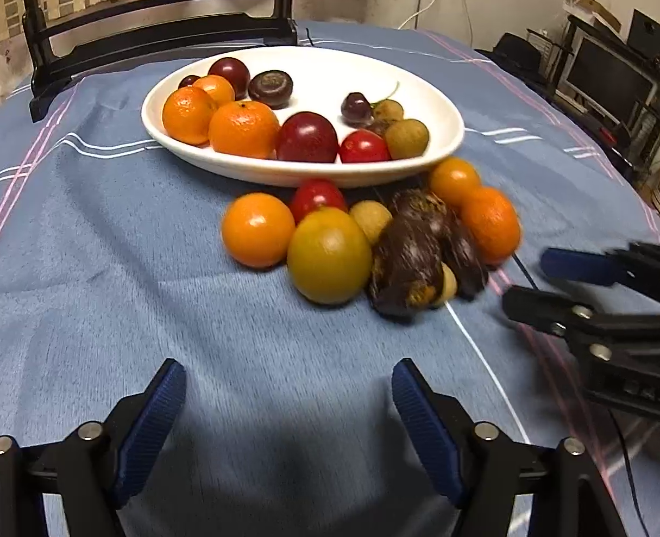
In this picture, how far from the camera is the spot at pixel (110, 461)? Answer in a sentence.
The spot at pixel (110, 461) sits 5.6 centimeters from the camera.

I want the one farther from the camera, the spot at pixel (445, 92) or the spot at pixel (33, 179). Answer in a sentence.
Of the pair the spot at pixel (445, 92) and the spot at pixel (33, 179), the one farther out is the spot at pixel (445, 92).

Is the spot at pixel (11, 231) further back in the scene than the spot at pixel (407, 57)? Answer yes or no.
No.

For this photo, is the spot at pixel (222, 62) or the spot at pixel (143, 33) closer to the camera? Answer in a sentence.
In the comparison between the spot at pixel (222, 62) and the spot at pixel (143, 33), the closer to the camera is the spot at pixel (222, 62).

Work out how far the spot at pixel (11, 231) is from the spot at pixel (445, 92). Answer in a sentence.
Going straight from the spot at pixel (11, 231) to the spot at pixel (445, 92) covers 47.5 centimeters.

